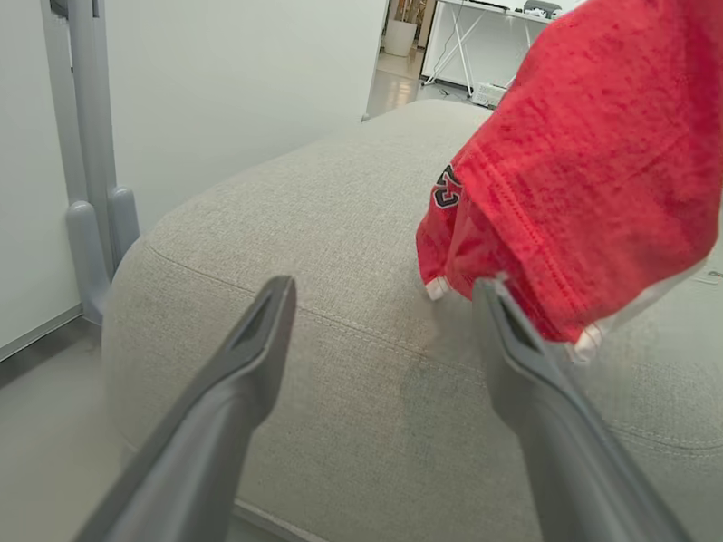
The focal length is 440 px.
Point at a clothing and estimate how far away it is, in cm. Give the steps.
Position in the image: (587, 156)
Endpoints: (516, 75), (717, 217)
Size in pixels = √((717 − 516)² + (217 − 75)²) = 246 px
Actual size ≈ 11.4 cm
Distance = focal length × actual size / size in pixels = 440 × 11.4 / 246 = 20.4 cm
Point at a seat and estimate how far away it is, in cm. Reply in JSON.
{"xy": [334, 227], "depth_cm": 39.3}
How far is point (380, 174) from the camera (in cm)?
50.7
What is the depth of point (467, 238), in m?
0.226
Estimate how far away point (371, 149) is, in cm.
58.6
